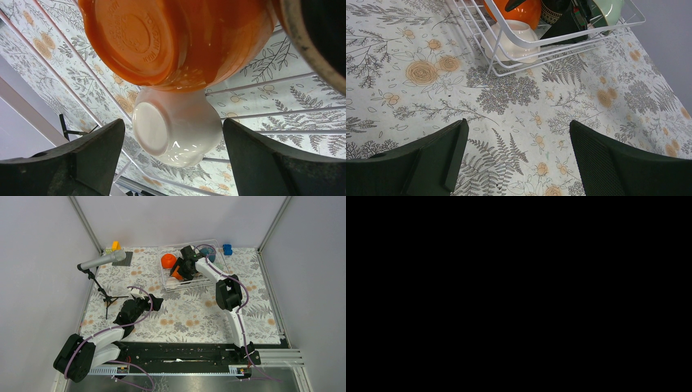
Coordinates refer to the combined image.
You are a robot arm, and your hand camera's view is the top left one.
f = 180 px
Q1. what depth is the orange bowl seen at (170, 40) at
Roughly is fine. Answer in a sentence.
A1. Measured from the camera, the orange bowl seen at (170, 40) is 70 mm away.

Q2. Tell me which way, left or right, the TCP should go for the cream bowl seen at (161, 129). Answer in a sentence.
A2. Aligning the TCP with the cream bowl seen at (161, 129) requires a shift to the left.

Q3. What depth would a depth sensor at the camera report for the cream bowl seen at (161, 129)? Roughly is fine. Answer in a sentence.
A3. The distance between the lens and the cream bowl seen at (161, 129) is 146 mm.

